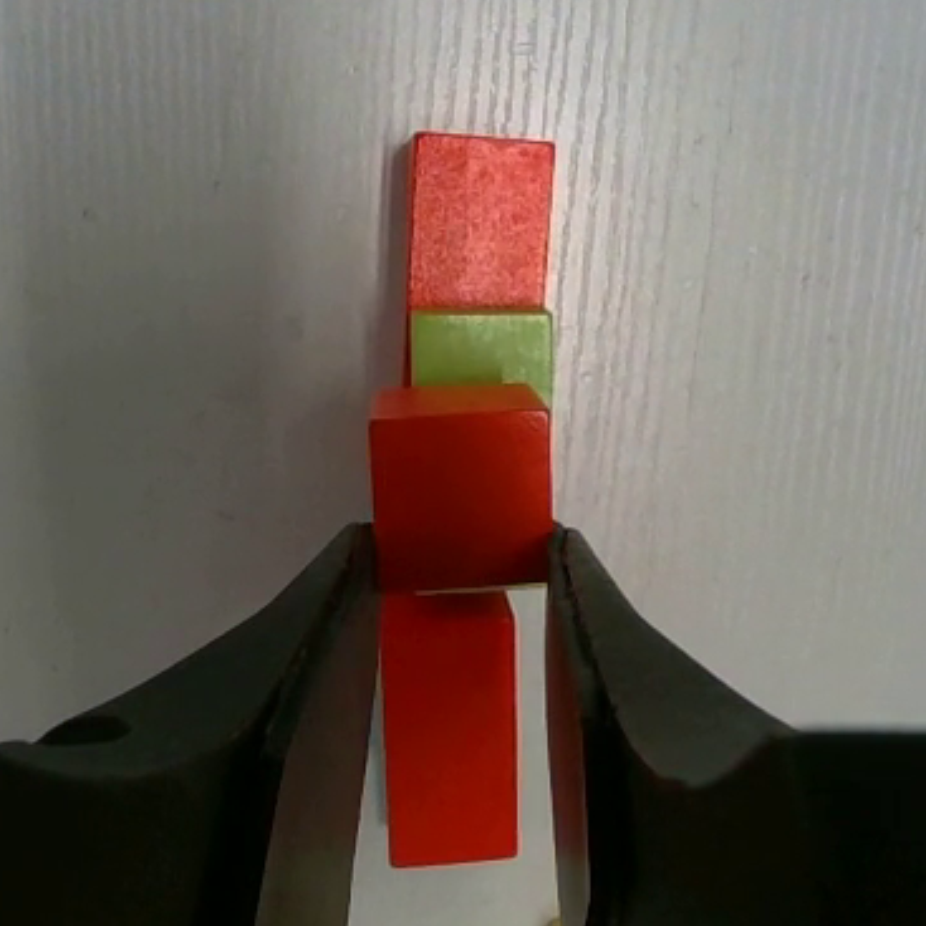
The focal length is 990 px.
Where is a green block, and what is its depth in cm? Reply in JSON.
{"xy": [460, 349], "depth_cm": 16.8}
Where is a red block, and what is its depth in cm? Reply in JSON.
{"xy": [447, 654], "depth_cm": 17.7}
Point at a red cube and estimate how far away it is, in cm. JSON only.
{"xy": [483, 187], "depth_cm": 17.5}
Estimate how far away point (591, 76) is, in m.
0.196
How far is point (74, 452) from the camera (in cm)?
19.7
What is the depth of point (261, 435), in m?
0.202
